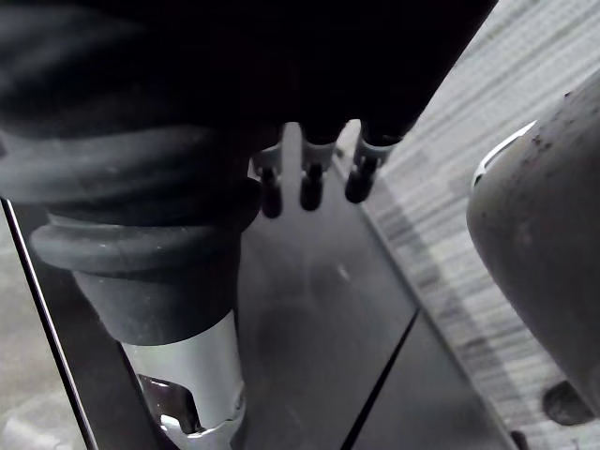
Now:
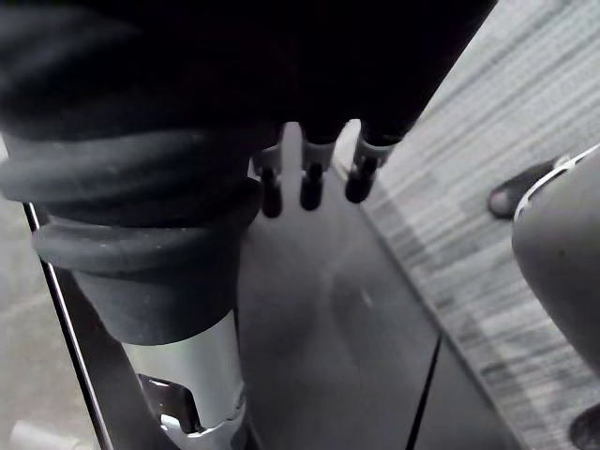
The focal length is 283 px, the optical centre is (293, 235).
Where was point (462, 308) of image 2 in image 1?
[446, 286]
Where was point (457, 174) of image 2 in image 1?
[447, 153]
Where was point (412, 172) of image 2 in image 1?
[404, 151]
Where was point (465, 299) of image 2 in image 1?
[449, 277]
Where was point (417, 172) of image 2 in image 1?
[409, 151]
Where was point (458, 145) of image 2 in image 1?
[450, 123]
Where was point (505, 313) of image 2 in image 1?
[487, 290]
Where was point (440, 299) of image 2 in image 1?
[424, 278]
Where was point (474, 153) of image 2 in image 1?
[466, 131]
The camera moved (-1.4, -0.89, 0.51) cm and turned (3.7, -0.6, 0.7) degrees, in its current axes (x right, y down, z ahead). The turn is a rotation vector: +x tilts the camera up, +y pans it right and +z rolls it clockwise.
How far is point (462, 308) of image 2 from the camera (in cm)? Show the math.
In image 1: (446, 286)
Lens distortion: small
With the camera's turn undone = (446, 286) rotated by (-3.7, 0.6, -0.7) degrees = (453, 304)
Shift in x = 453 - 462 = -9 px, too small to triangulate
Depth by eye: about 54.5 cm
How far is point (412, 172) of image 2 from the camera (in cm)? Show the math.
In image 1: (404, 151)
Lens distortion: small
With the camera's turn undone = (404, 151) rotated by (-3.7, 0.6, -0.7) degrees = (405, 169)
Shift in x = 405 - 412 = -7 px, too small to triangulate
Depth by eye: about 57.7 cm
